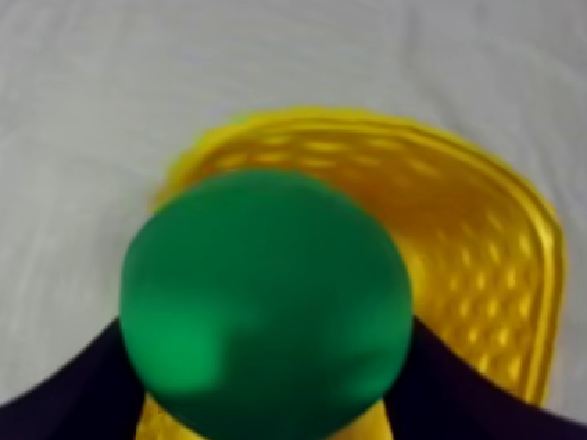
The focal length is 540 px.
### Tell me the distance from the camera to the spot at pixel (512, 376). Roughly is fine. Reply in plain English.
9 inches, roughly.

### Work out how far the spot at pixel (156, 170) is from the spot at pixel (512, 376). Roughly is fine. Reply in plain English.
~9 inches

### Tell me the distance from the camera to the spot at pixel (526, 326). Roughly is fine. Reply in plain English.
Around 9 inches.

### Compute the depth of the spot at pixel (85, 311) in camera coordinates. Roughly is fine. Reply in plain English.
I'd say 11 inches.

### i need the depth for the spot at pixel (308, 56)
Roughly is fine. Reply in plain English.
Its depth is about 13 inches.

